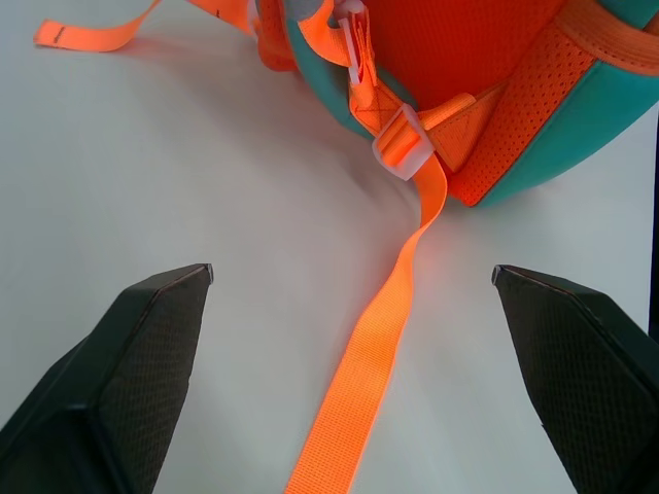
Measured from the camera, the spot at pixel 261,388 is 158mm away.
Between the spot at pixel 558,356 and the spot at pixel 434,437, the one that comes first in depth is the spot at pixel 558,356.
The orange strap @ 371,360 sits 164mm from the camera.
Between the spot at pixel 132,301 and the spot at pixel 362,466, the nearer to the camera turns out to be the spot at pixel 132,301.
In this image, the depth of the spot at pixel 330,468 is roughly 144mm.
